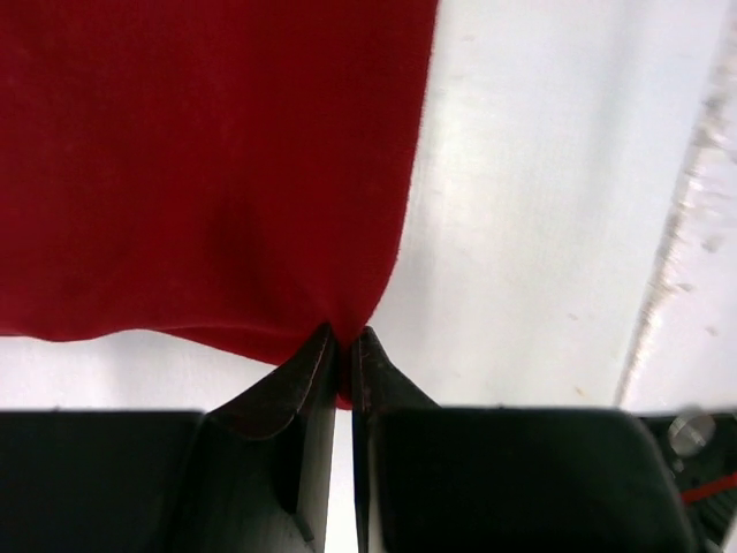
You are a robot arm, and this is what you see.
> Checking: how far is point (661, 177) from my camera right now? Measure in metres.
Its depth is about 0.21 metres.
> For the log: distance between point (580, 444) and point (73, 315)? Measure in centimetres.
~19 centimetres
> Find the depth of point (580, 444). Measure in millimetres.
Maybe 33 millimetres.
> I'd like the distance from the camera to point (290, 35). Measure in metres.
That's 0.14 metres.
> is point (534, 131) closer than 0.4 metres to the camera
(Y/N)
Y.
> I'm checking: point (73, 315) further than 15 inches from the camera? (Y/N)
N.
